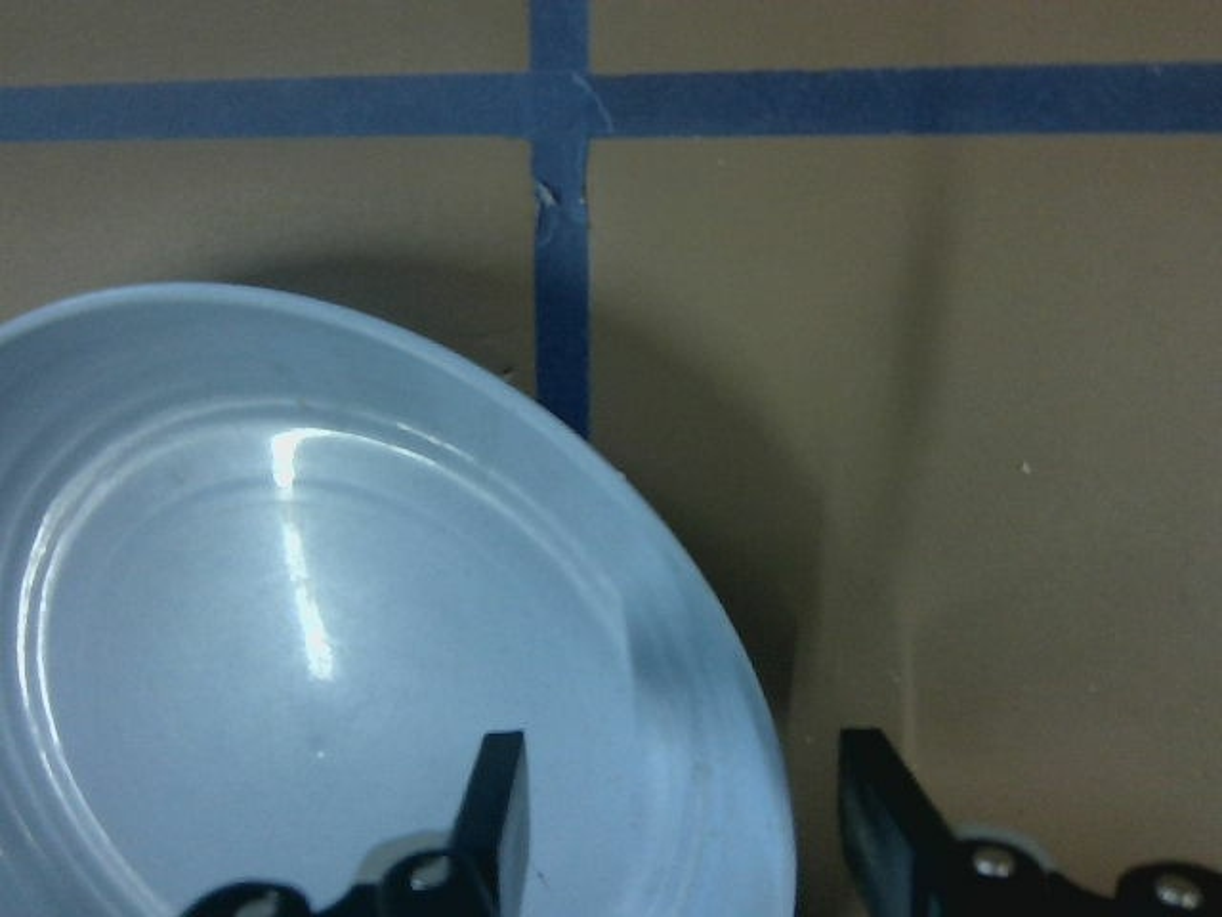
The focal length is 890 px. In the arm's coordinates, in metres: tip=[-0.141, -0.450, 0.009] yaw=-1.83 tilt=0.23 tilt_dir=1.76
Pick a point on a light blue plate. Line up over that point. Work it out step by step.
Light blue plate: pixel (308, 554)
Going straight down, the gripper lands at: (684, 761)
Offset right in the image: about -0.076 m
Offset up in the image: about 0.036 m
Image right, in the arm's axes = (cos(yaw), sin(yaw)) = (cos(-1.83), sin(-1.83)) = (-0.256, -0.967)
Image up, in the arm's axes = (-sin(yaw), cos(yaw)) = (0.967, -0.256)
Move = offset right * image right + offset up * image up = -0.076 * (-0.256, -0.967) + 0.036 * (0.967, -0.256) = (0.054, 0.064) m
Goal = tip + move = (-0.141, -0.450) + (0.054, 0.064) = (-0.087, -0.386) m
Length of the move = sqrt(0.054^2 + 0.064^2) = 0.084 m
Lined up already (within 0.02 m)? 0.084 >= 0.02, so no
